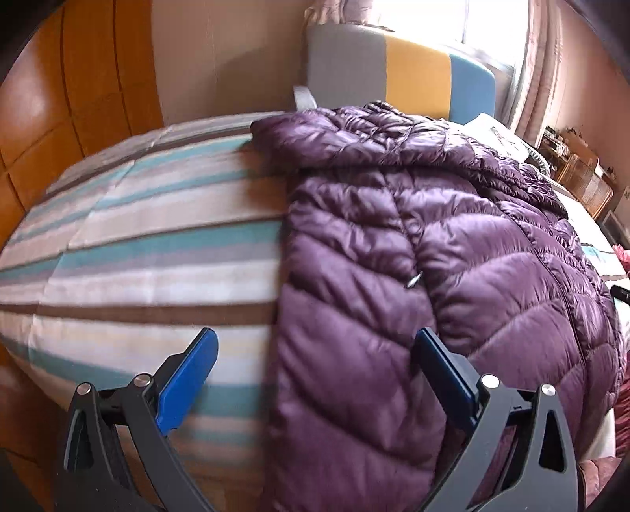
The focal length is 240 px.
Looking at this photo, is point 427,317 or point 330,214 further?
point 330,214

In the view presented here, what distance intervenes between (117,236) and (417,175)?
12.27 inches

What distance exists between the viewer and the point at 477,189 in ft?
0.80

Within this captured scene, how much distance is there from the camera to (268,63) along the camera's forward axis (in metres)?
1.01

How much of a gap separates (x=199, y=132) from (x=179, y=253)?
323mm

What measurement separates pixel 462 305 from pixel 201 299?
0.16 meters

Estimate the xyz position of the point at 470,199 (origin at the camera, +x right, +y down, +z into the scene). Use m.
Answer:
(0.147, -0.060, 0.187)

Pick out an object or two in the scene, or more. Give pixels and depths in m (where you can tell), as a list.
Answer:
- striped bedspread (149, 268): 0.160 m
- quilted purple jacket (453, 276): 0.127 m
- wall panels (59, 130)

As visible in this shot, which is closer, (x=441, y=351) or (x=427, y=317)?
(x=441, y=351)

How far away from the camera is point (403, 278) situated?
13.7cm

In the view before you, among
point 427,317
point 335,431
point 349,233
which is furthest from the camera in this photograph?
point 349,233

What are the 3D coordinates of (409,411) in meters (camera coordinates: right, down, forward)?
(0.042, 0.065, 0.086)

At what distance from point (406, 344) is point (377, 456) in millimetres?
56

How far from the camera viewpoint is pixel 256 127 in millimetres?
278

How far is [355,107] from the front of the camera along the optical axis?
34.5cm

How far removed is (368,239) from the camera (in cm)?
15.9

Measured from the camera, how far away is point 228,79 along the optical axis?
1.05 meters

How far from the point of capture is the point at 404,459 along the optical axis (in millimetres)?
75
